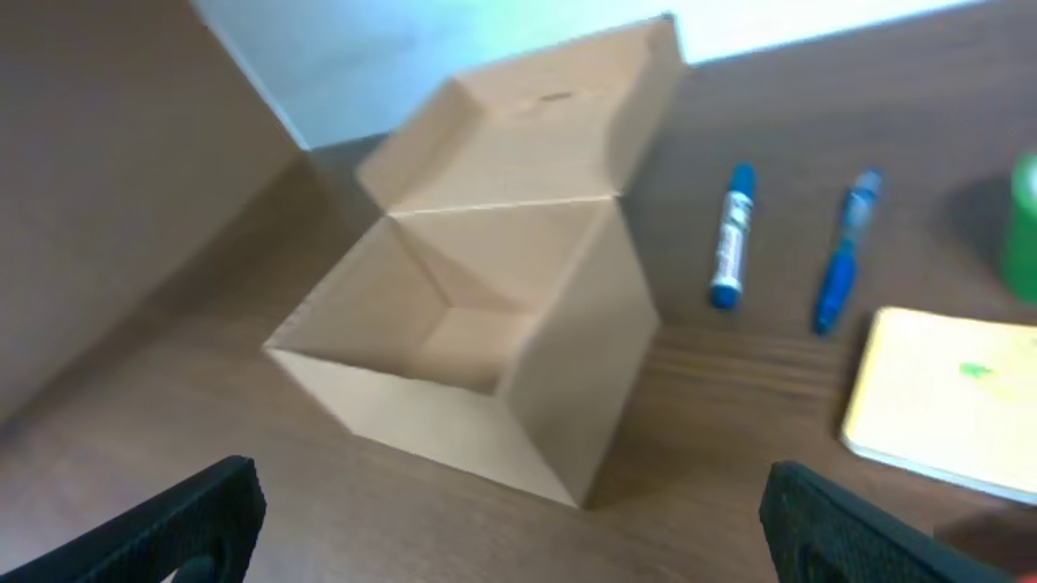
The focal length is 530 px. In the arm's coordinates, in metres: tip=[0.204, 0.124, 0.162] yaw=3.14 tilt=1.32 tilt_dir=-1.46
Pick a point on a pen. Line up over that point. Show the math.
Pen: pixel (846, 250)
Where the gripper would land: below the picture
Gap right in the picture ≈ 0.137 m
Gap up in the picture ≈ 0.199 m
Picture right, in the arm's axes = (cos(yaw), sin(yaw)) = (cos(3.14), sin(3.14)) = (-1.000, 0.002)
Picture up, in the arm's axes = (-sin(yaw), cos(yaw)) = (-0.002, -1.000)
Move = gap right × picture right + gap up × picture up = 0.137 × (-1.000, 0.002) + 0.199 × (-0.002, -1.000) = (-0.137, -0.199) m
New position = tip + move = (0.204, 0.124) + (-0.137, -0.199) = (0.067, -0.075) m
Length of the move = √((-0.137)² + (-0.199)²) = 0.242 m
Lined up before moving (within 0.02 m)? 0.242 ≥ 0.02, so no
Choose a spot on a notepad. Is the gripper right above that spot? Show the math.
Notepad: pixel (956, 397)
Where the gripper would land: below the picture
Gap right in the picture ≈ 0.134 m
Gap up in the picture ≈ 0.092 m
Picture right, in the arm's axes = (cos(yaw), sin(yaw)) = (cos(3.14), sin(3.14)) = (-1.000, 0.002)
Picture up, in the arm's axes = (-sin(yaw), cos(yaw)) = (-0.002, -1.000)
Move = gap right × picture right + gap up × picture up = 0.134 × (-1.000, 0.002) + 0.092 × (-0.002, -1.000) = (-0.134, -0.092) m
New position = tip + move = (0.204, 0.124) + (-0.134, -0.092) = (0.070, 0.032) m
Length of the move = √((-0.134)² + (-0.092)²) = 0.163 m
Lined up (within 0.02 m)? 0.163 ≥ 0.02, so no
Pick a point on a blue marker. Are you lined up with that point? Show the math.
Blue marker: pixel (733, 235)
Where the gripper would land: below the picture
Gap right in the picture ≈ 0.086 m
Gap up in the picture ≈ 0.240 m
Picture right, in the arm's axes = (cos(yaw), sin(yaw)) = (cos(3.14), sin(3.14)) = (-1.000, 0.002)
Picture up, in the arm's axes = (-sin(yaw), cos(yaw)) = (-0.002, -1.000)
Move = gap right × picture right + gap up × picture up = 0.086 × (-1.000, 0.002) + 0.240 × (-0.002, -1.000) = (-0.086, -0.240) m
New position = tip + move = (0.204, 0.124) + (-0.086, -0.240) = (0.118, -0.116) m
Length of the move = √((-0.086)² + (-0.240)²) = 0.255 m
Lined up (within 0.02 m)? 0.255 ≥ 0.02, so no
